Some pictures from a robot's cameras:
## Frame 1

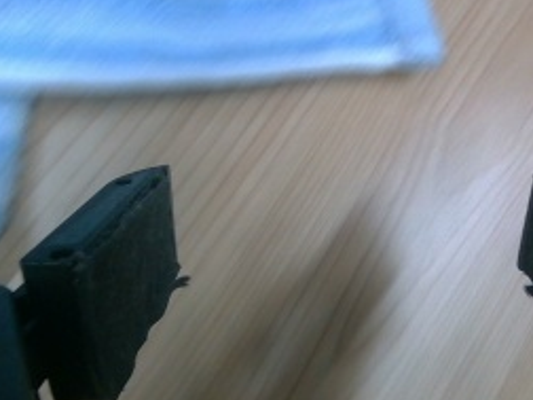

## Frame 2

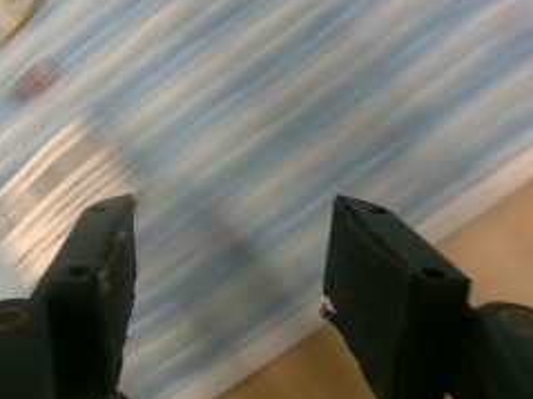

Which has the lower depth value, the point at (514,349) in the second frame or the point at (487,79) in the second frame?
The point at (514,349) in the second frame
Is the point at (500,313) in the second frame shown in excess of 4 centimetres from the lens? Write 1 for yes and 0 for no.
1
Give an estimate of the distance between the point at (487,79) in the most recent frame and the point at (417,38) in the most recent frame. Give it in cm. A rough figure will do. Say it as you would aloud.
Two centimetres
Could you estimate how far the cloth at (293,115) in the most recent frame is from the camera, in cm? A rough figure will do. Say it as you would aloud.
Fourteen centimetres
